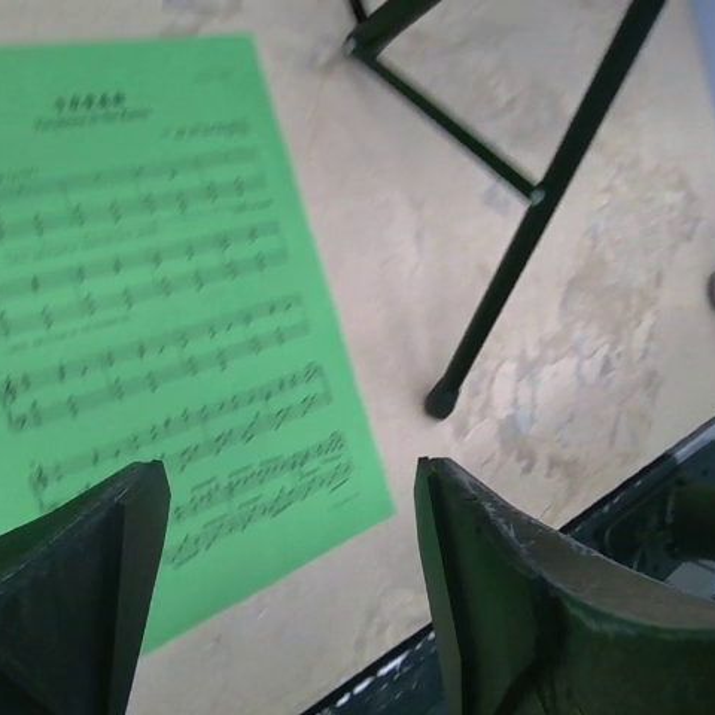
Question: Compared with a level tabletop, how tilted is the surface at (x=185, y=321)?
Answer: 1°

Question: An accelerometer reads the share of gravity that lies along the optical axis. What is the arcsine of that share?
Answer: 55°

